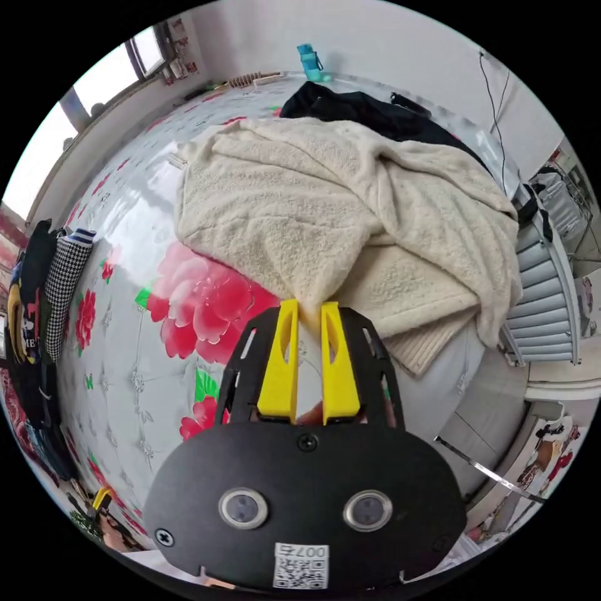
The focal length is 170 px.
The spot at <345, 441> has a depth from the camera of 4.3 centimeters.
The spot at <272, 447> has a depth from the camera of 4.3 centimeters.
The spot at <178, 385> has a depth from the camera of 14.8 centimeters.
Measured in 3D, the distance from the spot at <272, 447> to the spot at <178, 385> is 16.4 centimeters.
